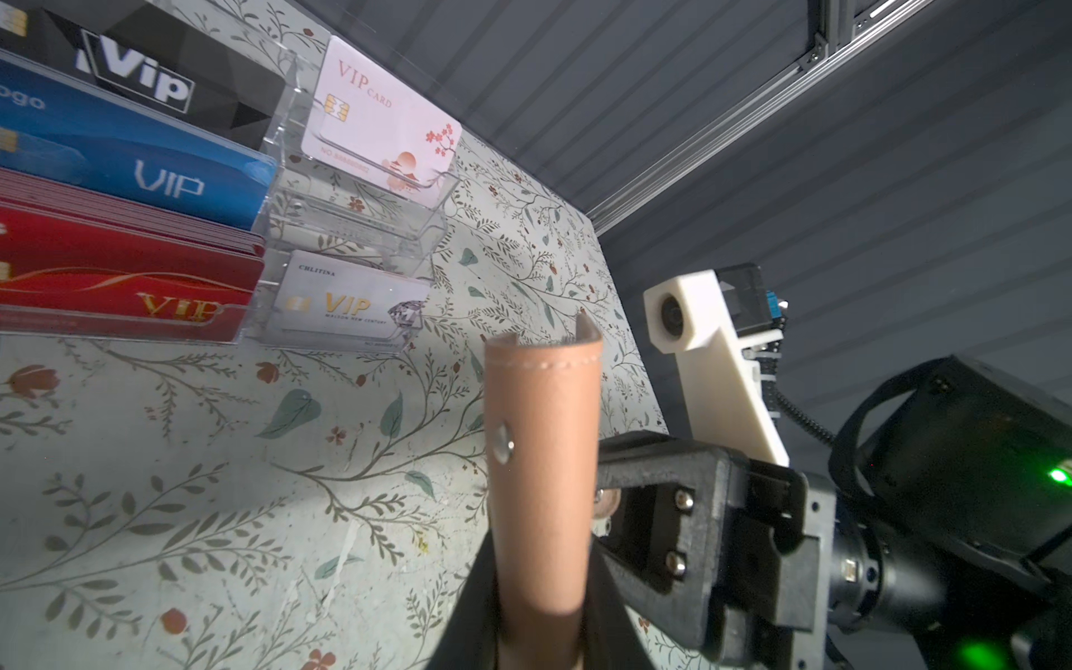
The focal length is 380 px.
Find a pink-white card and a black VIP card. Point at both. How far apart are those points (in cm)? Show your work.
Pink-white card: pixel (377, 121), depth ≈ 21.5 cm
Black VIP card: pixel (120, 45), depth ≈ 14.0 cm
Offset across the image ≈ 6.5 cm
Depth offset = 21.5 - 14.0 = 7.5 cm
Total distance = √(offset across the image² + depth offset²) = √(6.5² + 7.5²) = 9.9 cm
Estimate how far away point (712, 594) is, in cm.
13.6
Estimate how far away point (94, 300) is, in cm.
15.1
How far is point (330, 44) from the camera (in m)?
0.185
